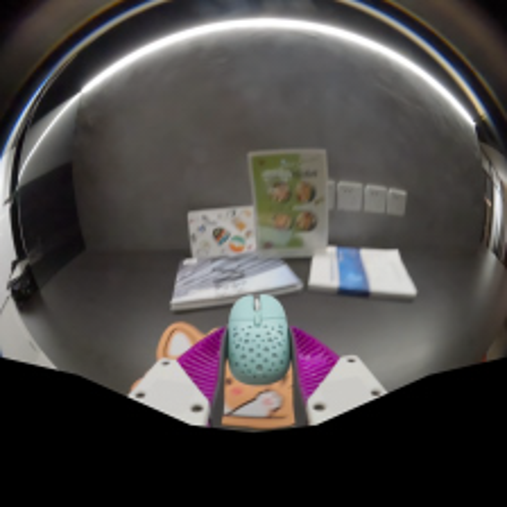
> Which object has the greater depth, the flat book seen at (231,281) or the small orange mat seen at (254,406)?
The flat book
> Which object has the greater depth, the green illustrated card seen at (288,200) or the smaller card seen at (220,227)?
The smaller card
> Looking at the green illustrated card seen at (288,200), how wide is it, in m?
0.206 metres
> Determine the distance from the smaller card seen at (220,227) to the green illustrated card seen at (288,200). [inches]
9.1 inches
